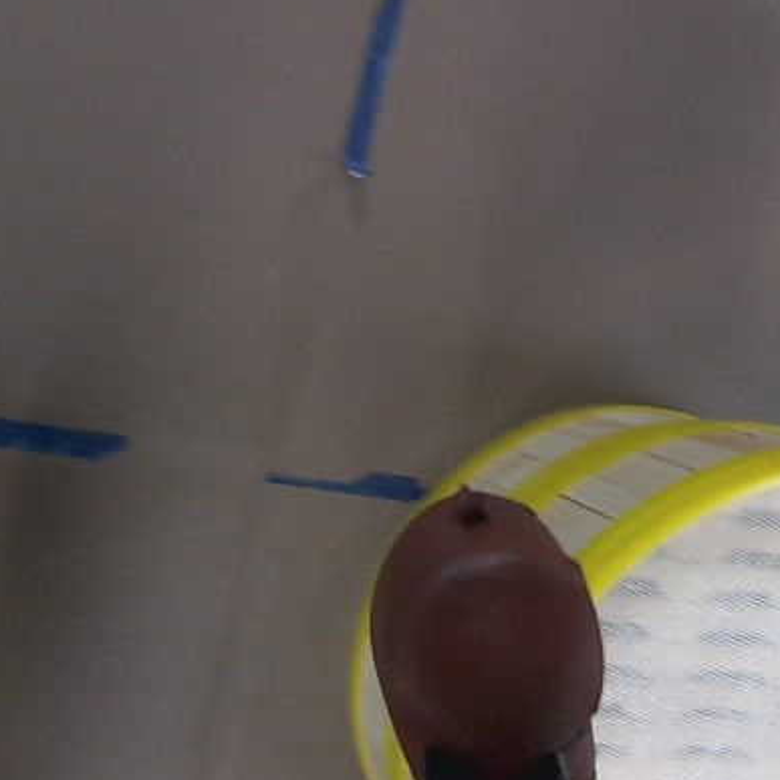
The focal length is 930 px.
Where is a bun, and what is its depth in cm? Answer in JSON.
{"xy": [488, 645], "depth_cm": 12.4}
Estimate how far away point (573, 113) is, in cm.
36.9
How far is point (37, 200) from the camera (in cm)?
31.5
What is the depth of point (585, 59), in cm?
36.7
